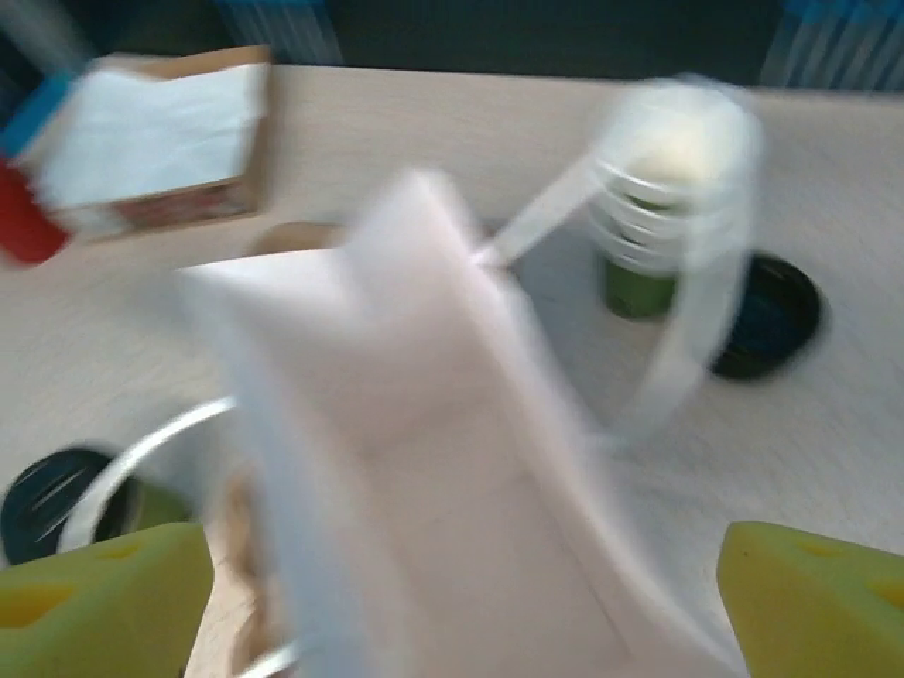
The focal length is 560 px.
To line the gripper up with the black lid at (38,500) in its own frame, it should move 26.6 centimeters left and 17.0 centimeters down.
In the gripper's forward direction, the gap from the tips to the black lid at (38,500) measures 19.8 centimeters.
